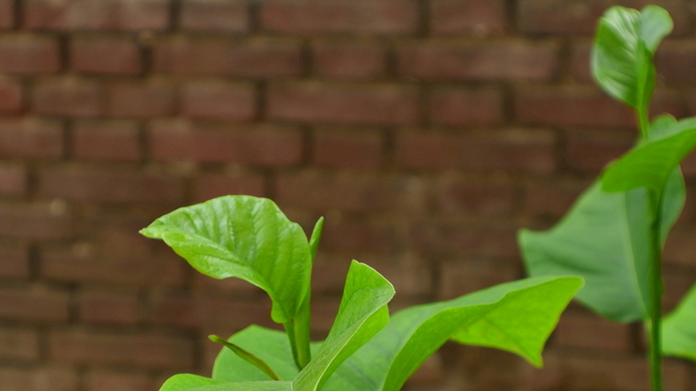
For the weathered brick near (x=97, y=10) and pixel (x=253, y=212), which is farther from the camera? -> The weathered brick near (x=97, y=10)
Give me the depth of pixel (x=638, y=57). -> 112.5 cm
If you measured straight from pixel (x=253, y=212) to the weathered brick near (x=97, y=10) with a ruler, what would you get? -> 110.7 cm
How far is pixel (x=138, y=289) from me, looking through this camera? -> 209.9 cm
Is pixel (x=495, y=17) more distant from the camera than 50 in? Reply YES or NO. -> YES
